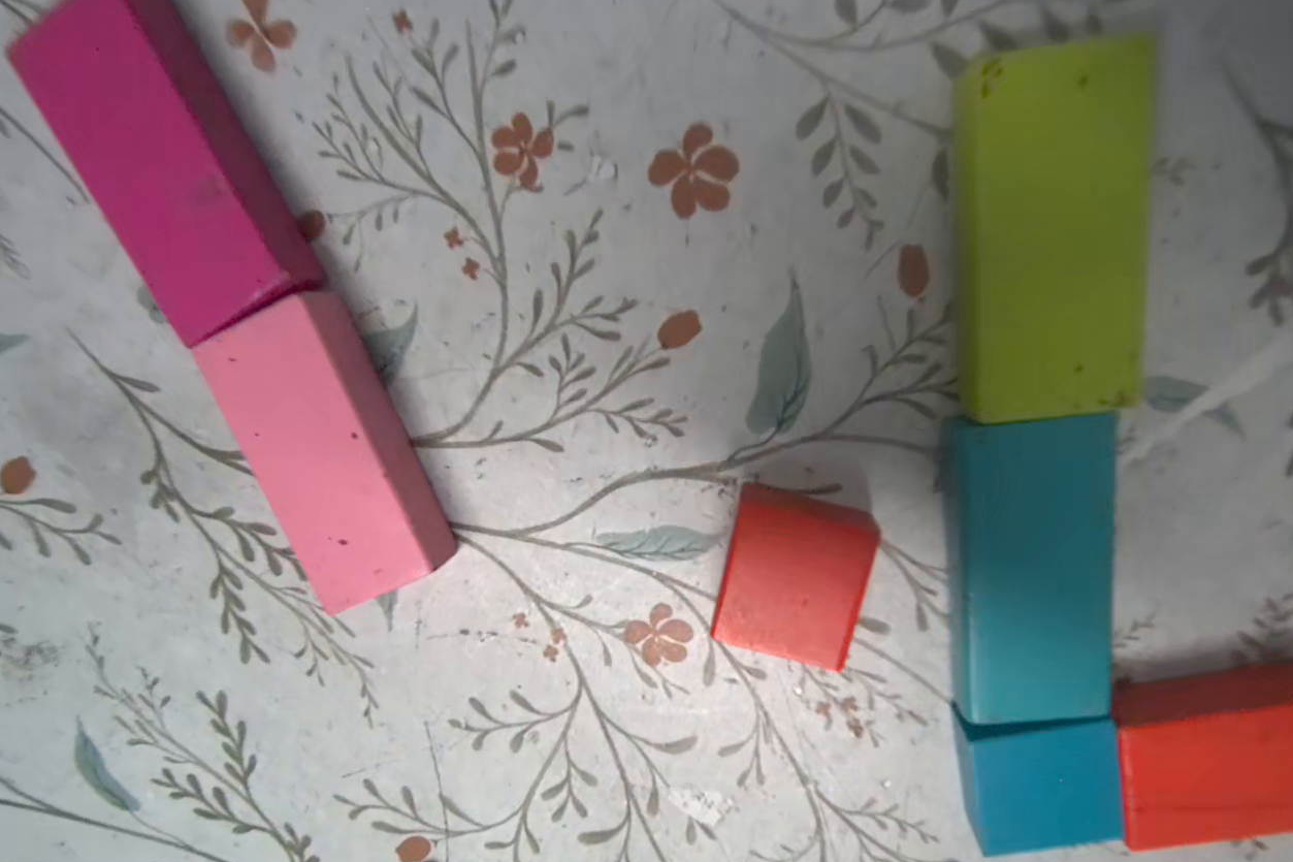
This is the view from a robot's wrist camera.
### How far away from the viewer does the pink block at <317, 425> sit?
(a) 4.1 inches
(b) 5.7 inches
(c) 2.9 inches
(b)

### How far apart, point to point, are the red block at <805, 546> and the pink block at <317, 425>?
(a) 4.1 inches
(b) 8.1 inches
(a)

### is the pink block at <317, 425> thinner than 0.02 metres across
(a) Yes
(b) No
(b)

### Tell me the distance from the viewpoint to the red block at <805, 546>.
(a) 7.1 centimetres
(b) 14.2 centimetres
(b)

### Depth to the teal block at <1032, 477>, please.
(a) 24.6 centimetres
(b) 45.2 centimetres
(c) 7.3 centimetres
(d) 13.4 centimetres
(d)

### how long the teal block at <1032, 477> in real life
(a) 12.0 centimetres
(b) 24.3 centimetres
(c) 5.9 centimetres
(c)

